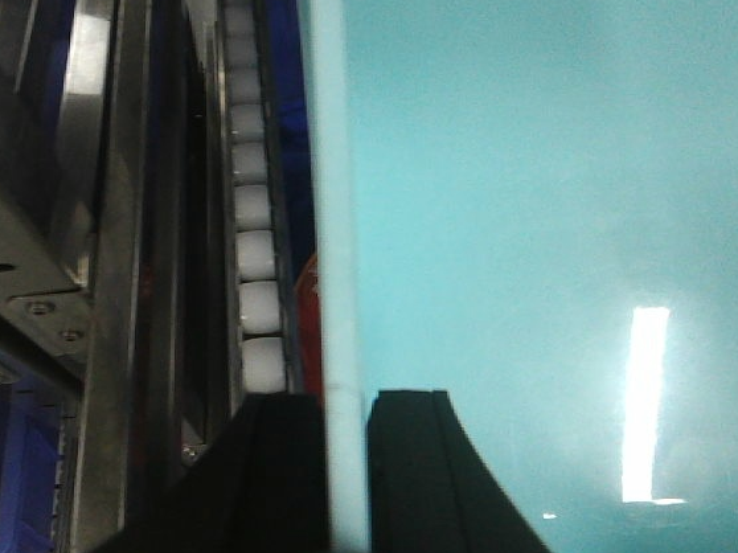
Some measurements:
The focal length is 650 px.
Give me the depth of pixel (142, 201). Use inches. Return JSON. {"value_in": 14.5}
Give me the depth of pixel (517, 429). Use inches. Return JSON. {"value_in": 8.2}
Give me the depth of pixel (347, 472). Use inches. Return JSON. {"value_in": 3.2}
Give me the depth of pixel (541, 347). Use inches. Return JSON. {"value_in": 8.2}
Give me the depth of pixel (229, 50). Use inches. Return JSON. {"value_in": 19.3}
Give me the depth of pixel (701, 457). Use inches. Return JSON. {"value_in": 8.1}
